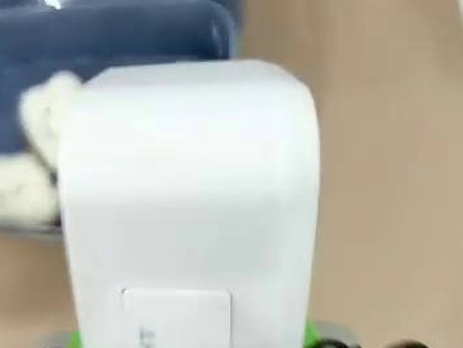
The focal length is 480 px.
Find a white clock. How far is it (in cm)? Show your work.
Position in the image: (187, 228)
Edge pixels: (70, 271), (311, 265)
Span in pixels = √((311 − 70)² + (271 − 265)²) = 241 px
Actual span ≈ 4.5 cm
Distance from the camera = focal length × actual span / span in pixels = 480 × 4.5 / 241 = 9.0 cm
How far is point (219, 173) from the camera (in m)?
0.080
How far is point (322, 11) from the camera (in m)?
0.471
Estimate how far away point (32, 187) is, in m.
0.413
